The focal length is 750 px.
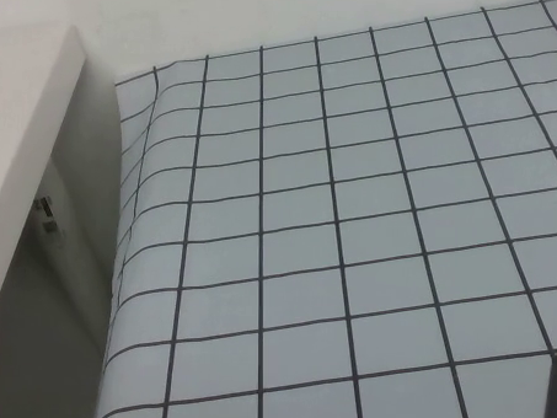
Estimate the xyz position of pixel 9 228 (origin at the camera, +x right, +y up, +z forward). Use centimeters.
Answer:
(-18.1, -1.3, 51.9)

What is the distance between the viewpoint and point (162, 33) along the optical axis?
2.265 ft

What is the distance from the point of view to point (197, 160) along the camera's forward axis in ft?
1.905

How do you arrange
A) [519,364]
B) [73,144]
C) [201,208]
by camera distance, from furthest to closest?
[73,144], [201,208], [519,364]

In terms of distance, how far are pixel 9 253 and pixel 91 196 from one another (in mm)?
270

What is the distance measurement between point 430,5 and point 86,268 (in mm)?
420

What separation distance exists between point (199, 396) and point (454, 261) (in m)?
0.168

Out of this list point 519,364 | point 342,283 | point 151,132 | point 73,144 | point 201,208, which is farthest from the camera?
point 73,144

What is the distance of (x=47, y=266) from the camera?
747 millimetres

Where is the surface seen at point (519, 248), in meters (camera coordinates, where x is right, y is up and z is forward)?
(0.145, -0.024, 0.444)

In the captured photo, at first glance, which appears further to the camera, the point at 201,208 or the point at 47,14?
the point at 47,14

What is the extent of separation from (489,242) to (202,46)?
35.9 cm

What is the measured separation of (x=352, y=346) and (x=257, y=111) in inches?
10.48

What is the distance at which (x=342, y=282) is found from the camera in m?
0.451

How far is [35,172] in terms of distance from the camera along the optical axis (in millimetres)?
576

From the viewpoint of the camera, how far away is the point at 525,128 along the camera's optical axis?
0.535m

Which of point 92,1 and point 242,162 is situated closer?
point 242,162

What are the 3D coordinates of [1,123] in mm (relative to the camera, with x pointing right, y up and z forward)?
(-209, 65, 585)

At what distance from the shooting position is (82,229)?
0.753 meters

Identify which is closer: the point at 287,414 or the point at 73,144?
the point at 287,414

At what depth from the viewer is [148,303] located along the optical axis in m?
0.469

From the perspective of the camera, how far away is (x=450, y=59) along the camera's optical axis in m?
0.626

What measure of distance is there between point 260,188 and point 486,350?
21.2cm
